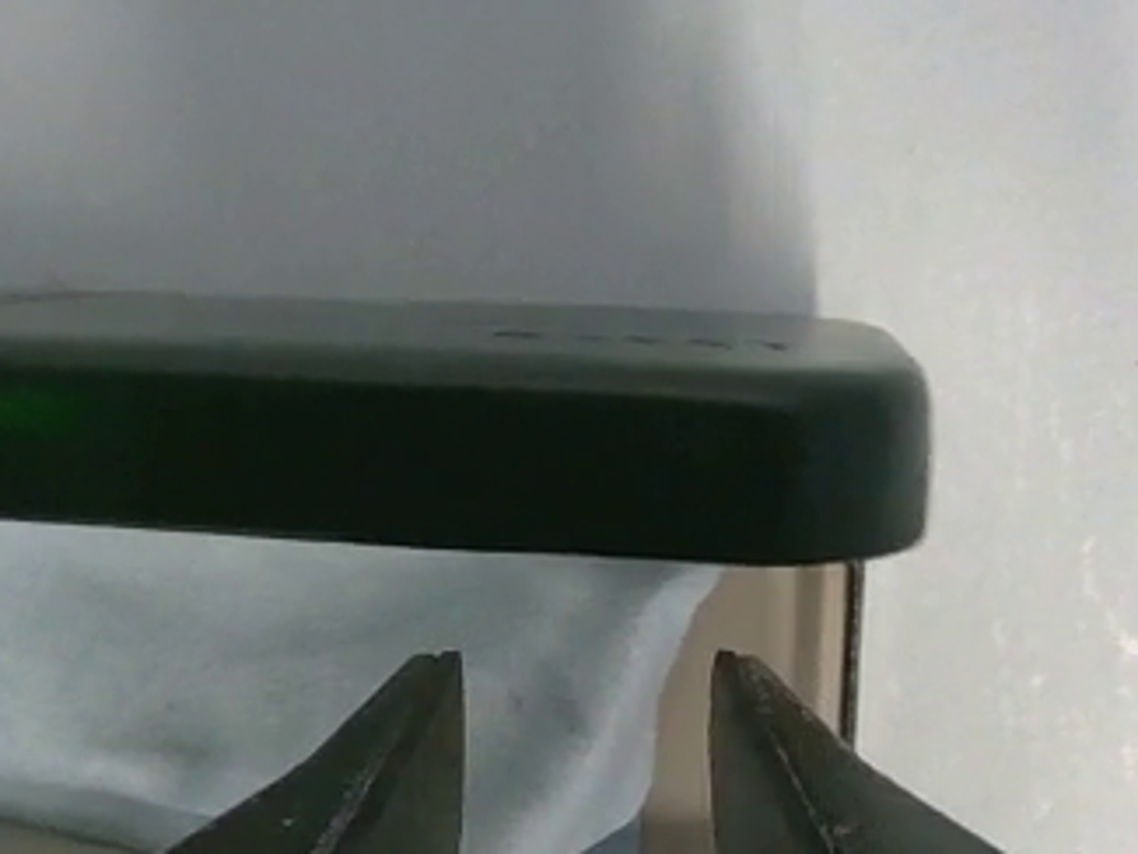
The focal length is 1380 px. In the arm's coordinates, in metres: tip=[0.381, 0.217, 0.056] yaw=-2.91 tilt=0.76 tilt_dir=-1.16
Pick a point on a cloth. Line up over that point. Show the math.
Cloth: at (99, 684)
Going straight down, the gripper lands at: (623, 631)
Offset right in the image ≈ -0.078 m
Offset up in the image ≈ -0.011 m
Image right, in the arm's axes = (cos(yaw), sin(yaw)) = (cos(-2.91), sin(-2.91)) = (-0.973, -0.230)
Image up, in the arm's axes = (-sin(yaw), cos(yaw)) = (0.230, -0.973)
Move = offset right * image right + offset up * image up = -0.078 * (-0.973, -0.230) + (-0.011) * (0.230, -0.973) = (0.073, 0.029) m
Goal = tip + move = (0.381, 0.217) + (0.073, 0.029) = (0.454, 0.246) m
Length of the move = sqrt(0.073^2 + 0.029^2) = 0.079 m
Lined up before the move (within 0.02 m)? 0.079 >= 0.02, so no
